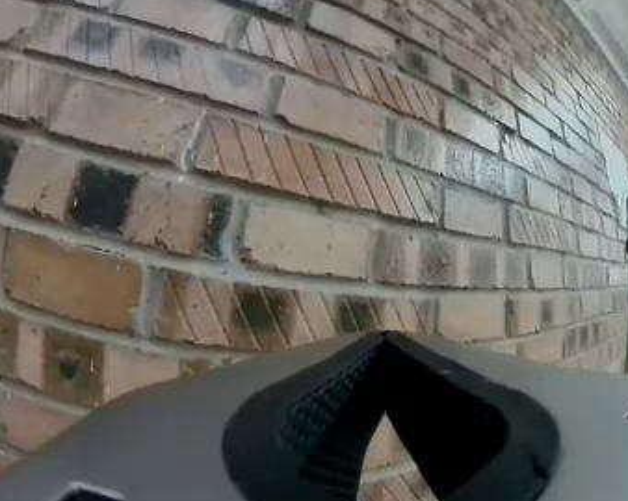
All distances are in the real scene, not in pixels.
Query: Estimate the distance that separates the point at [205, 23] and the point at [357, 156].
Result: Roughly 196 millimetres
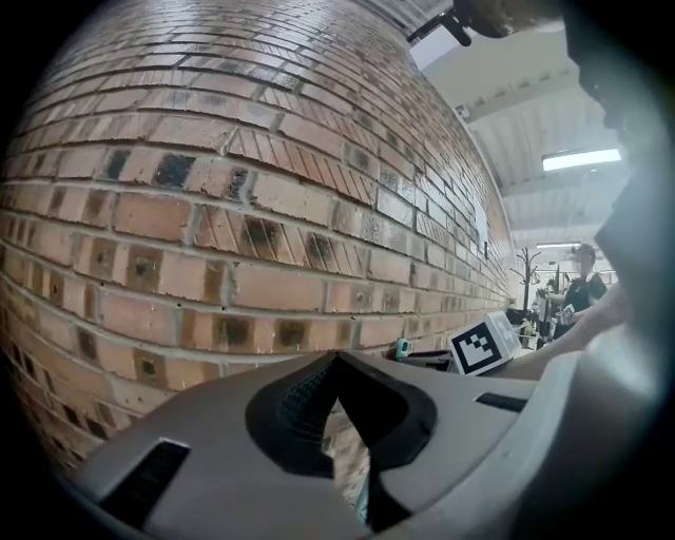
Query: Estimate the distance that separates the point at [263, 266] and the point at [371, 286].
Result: Roughly 172 millimetres
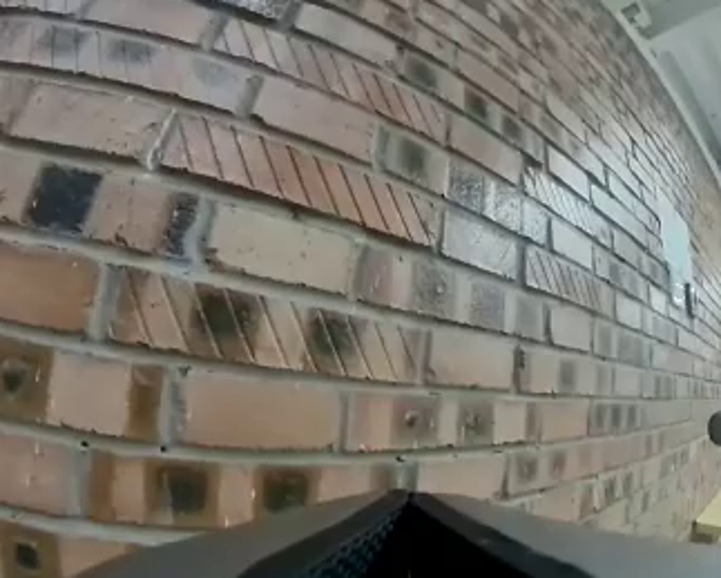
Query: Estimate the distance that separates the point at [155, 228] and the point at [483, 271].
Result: Roughly 294 millimetres
